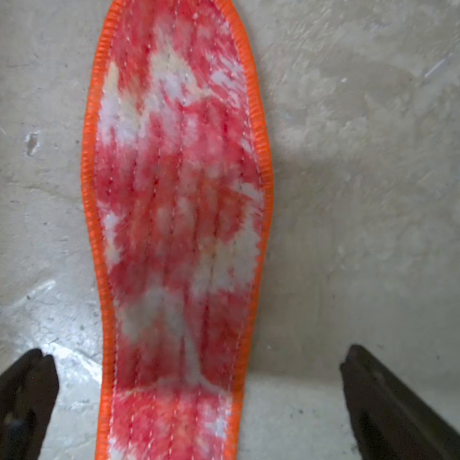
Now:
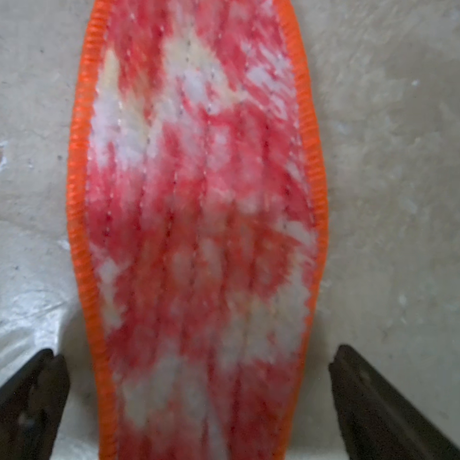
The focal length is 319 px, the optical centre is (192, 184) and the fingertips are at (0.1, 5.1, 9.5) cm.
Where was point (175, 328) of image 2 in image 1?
[159, 265]
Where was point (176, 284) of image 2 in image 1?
[160, 232]
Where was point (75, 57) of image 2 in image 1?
[88, 69]
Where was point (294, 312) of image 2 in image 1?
[248, 252]
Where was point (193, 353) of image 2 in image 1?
[173, 285]
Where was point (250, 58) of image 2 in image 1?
[213, 65]
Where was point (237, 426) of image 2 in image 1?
[206, 342]
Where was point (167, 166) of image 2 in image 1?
[153, 144]
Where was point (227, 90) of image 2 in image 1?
[196, 88]
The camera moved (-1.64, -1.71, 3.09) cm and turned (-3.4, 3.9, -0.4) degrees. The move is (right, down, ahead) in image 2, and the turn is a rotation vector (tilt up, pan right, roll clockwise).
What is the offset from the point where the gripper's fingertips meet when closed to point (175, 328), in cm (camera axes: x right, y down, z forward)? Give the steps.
In image 1: (159, 265)
Lens distortion: small
Without the rotation = (159, 265) rotated by (3.4, -3.9, 0.4) degrees = (137, 245)
Disparity in y = 245 - 328 = -83 px
Pixels from centre = 245 - 184 = 61 px
Depth = (focal length * move down - pixels from centre * move ahead) / disparity = (319 * (-1.71) - 61 * 3.09) / (-83) = (-545.49 - 188.49) / (-83) = -733.98 / (-83) = 8.8 cm
Right of the camera ≈ -0.5 cm
Down from the camera ≈ 3.7 cm
Offset = (right, down, depth) - fingertips = (-0.5, 3.7, 8.8) - (0.1, 5.1, 9.5) = (-0.6, -1.4, -0.7) cm
Between the fingers? maybe
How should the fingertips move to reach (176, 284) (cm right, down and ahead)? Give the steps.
In image 1: (160, 232)
Lens distortion: small
Without the rotation = (160, 232) rotated by (3.4, -3.9, 0.4) degrees = (138, 213)
Disparity in y = 213 - 284 = -71 px
Pixels from centre = 213 - 184 = 29 px
Depth = (focal length * move down - pixels from centre * move ahead) / disparity = (319 * (-1.71) - 29 * 3.09) / (-71) = (-545.49 - 89.61) / (-71) = -635.1 / (-71) = 8.9 cm
Right of the camera ≈ -0.4 cm
Down from the camera ≈ 2.6 cm
Offset = (right, down, depth) - fingertips = (-0.4, 2.6, 8.9) - (0.1, 5.1, 9.5) = (-0.5, -2.5, -0.6) cm
Between the fingers? no
